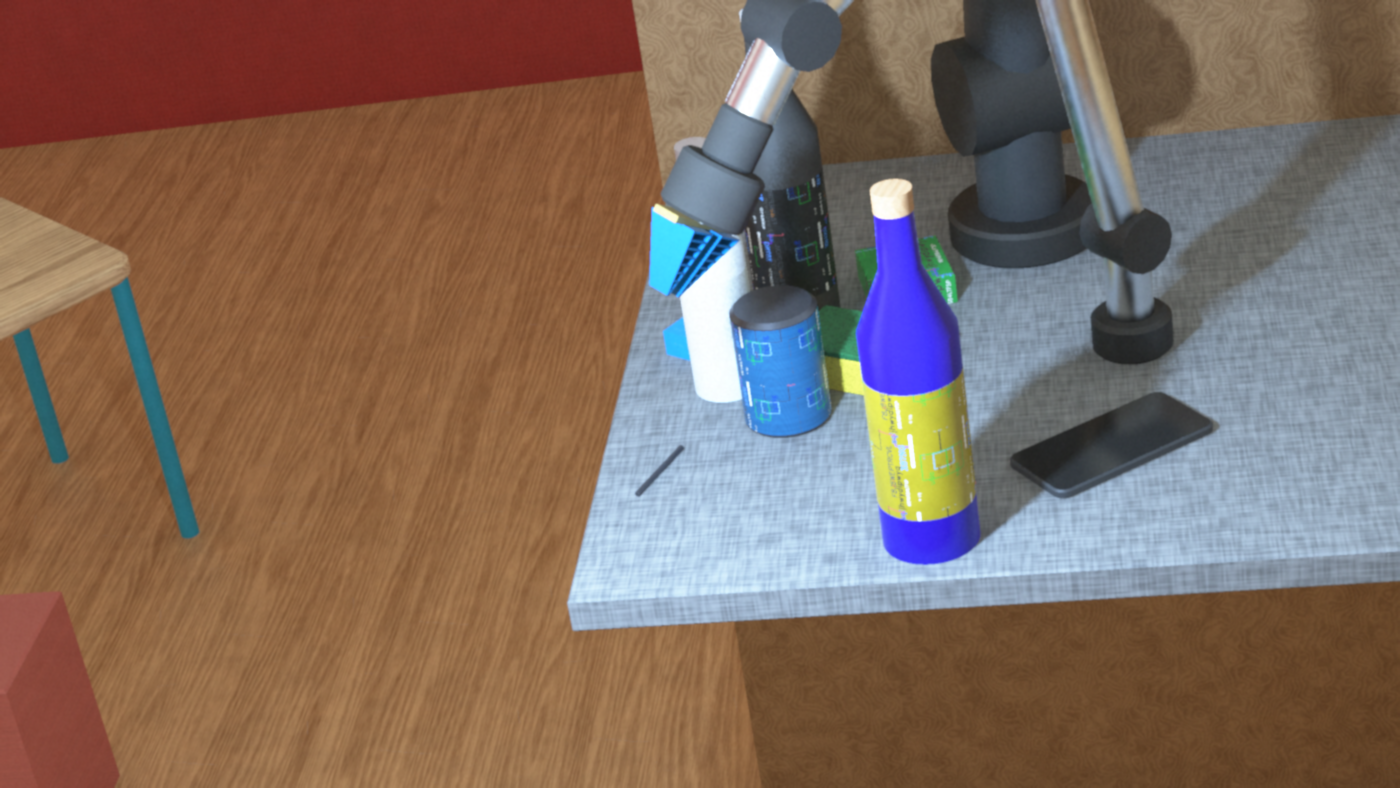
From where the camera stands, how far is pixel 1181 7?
8.220 feet

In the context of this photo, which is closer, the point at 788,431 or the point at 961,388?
the point at 961,388

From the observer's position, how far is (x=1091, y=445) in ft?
6.807

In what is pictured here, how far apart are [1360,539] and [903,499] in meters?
0.340

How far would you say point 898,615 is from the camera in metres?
2.899

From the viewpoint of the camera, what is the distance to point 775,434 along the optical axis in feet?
7.101

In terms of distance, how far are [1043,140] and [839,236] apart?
239mm

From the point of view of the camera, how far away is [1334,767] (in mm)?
2947

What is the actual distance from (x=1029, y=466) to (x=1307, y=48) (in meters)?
0.684

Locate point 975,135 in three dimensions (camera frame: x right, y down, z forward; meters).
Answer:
(0.246, -0.231, 2.309)

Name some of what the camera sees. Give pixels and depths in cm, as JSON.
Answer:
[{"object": "bottle", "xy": [915, 396], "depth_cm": 190.1}]

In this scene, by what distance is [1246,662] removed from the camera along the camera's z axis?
288.5 centimetres

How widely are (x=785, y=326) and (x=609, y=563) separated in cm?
24.7

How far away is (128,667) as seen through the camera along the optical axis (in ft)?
11.741

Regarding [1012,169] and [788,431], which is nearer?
[788,431]

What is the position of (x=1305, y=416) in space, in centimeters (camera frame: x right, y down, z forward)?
(48.7, 1.8, 208.2)

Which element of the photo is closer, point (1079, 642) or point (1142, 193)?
point (1142, 193)

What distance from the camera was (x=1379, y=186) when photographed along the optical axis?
94.97 inches
